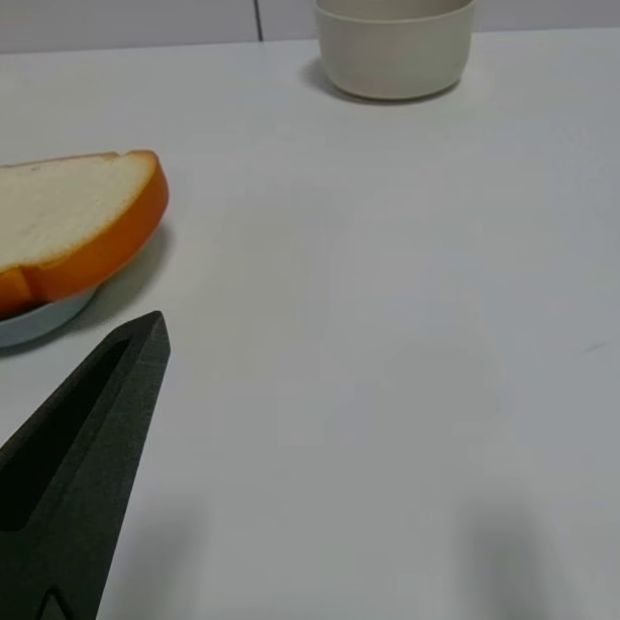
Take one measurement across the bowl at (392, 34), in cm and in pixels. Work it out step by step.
Actual size: about 10.4 cm
Opposite edges: (320, 46), (470, 46)
Size in pixels = 470 - 320 = 150 px
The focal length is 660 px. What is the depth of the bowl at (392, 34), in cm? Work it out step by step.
Distance = focal length * actual size / size in pixels = 660 * 10.4 / 150 = 45.8 cm
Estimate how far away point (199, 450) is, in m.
0.230
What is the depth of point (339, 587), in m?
0.189
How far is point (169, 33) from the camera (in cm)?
58.3
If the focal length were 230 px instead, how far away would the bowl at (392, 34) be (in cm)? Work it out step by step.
Distance = focal length * actual size / size in pixels = 230 * 10.4 / 150 = 15.9 cm
